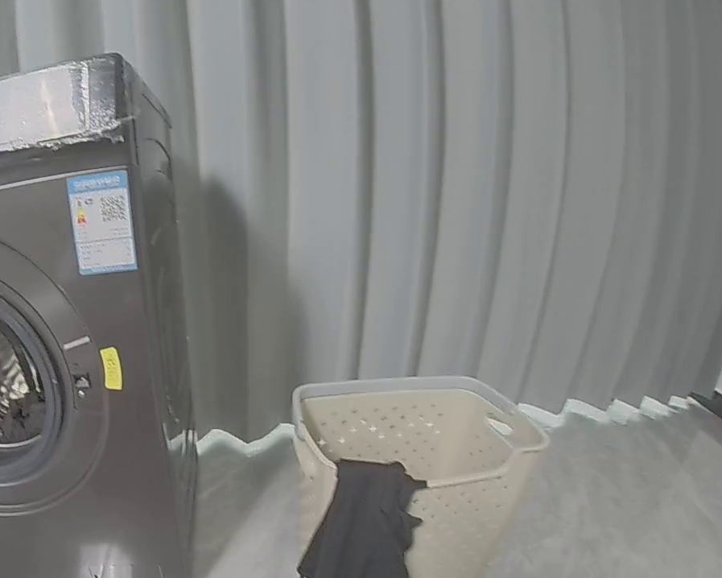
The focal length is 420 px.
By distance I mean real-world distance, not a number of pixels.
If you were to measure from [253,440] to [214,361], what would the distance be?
0.263m

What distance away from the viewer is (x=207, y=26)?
898mm

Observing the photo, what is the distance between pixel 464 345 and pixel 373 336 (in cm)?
27.4

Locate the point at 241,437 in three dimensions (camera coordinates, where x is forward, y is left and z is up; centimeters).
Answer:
(110.4, 32.8, -41.5)

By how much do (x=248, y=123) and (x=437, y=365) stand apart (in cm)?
82.3

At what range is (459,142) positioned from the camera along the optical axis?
3.758ft

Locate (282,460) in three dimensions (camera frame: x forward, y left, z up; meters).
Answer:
(1.065, 0.199, -0.459)

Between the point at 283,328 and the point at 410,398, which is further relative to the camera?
the point at 283,328

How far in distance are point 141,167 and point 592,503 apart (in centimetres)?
127.7

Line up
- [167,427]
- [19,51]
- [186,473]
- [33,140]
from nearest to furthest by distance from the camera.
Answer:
[33,140] < [167,427] < [186,473] < [19,51]

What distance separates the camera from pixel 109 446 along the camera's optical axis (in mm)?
464

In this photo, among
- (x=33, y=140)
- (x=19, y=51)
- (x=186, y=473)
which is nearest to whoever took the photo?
(x=33, y=140)

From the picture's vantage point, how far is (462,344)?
1.258 metres

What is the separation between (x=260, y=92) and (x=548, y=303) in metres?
1.014

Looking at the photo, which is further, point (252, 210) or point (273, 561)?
point (252, 210)

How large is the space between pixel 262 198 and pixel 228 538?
0.784 meters

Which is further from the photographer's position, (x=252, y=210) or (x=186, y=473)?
(x=252, y=210)

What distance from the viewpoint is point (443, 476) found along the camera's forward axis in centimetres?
86.6

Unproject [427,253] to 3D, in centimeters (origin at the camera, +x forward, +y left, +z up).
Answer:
(116.2, -17.3, 9.5)

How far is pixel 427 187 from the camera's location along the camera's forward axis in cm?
110.9

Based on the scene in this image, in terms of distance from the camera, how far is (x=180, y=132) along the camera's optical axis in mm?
922

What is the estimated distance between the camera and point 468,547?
64.5cm

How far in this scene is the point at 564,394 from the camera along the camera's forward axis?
144.3 cm
